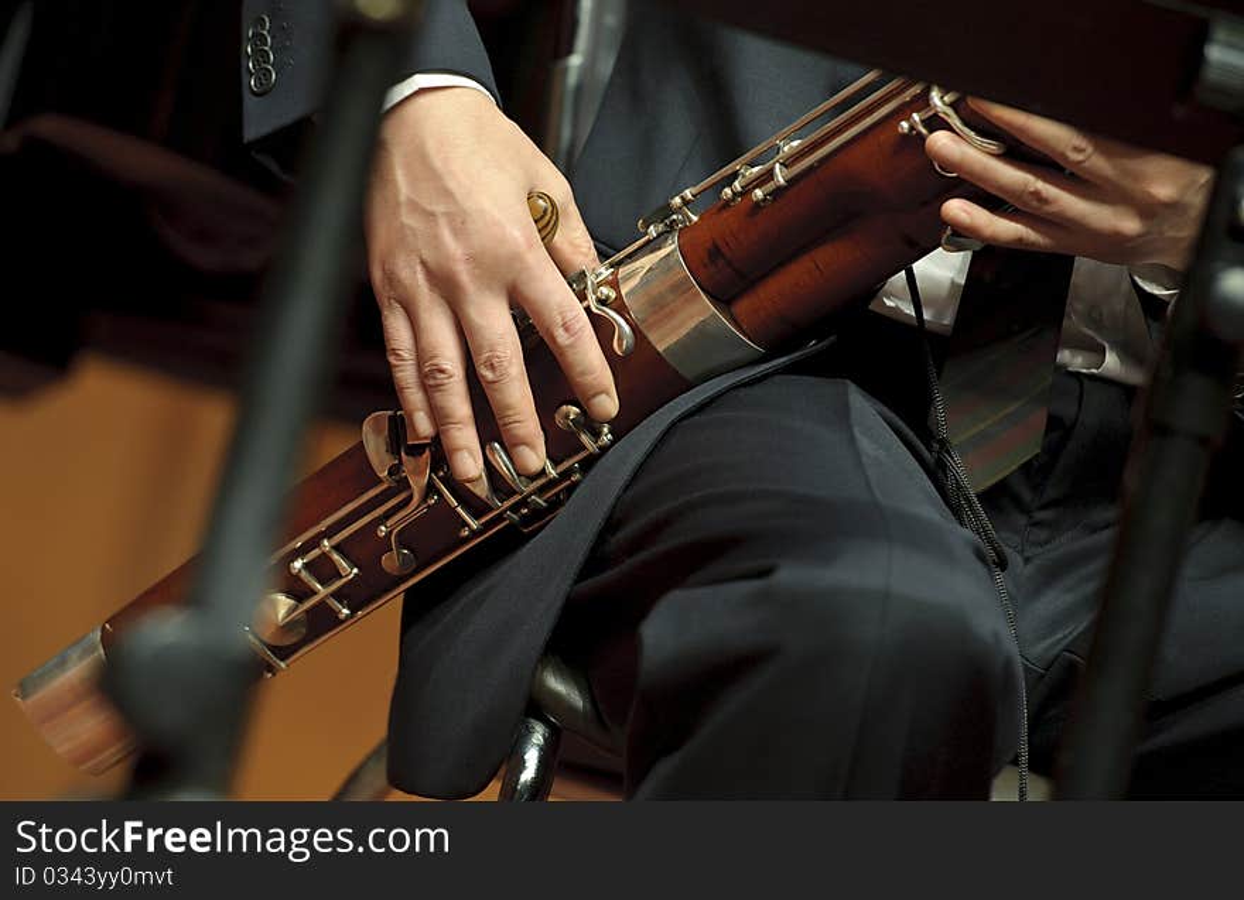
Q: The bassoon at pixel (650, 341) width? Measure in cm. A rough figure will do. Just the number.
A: 8
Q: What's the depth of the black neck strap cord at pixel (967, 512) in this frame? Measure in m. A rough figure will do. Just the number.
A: 1.22
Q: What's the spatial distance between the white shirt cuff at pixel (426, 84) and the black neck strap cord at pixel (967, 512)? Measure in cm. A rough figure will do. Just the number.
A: 37
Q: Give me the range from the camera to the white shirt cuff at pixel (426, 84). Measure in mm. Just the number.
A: 1242
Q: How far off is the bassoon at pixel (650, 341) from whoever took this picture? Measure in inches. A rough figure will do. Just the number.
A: 48
